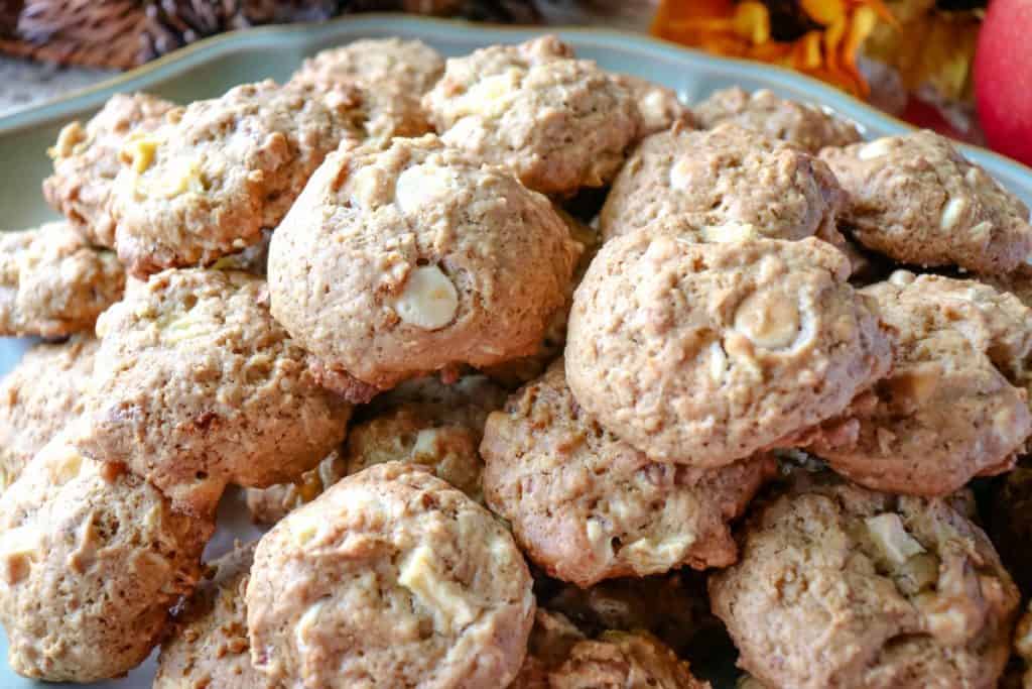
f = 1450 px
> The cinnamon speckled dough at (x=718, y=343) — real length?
Approx. 54 millimeters.
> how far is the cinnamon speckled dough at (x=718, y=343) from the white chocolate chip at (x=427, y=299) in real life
Approx. 54 millimeters.
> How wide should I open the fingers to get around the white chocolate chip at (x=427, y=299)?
Approx. 11 millimeters.
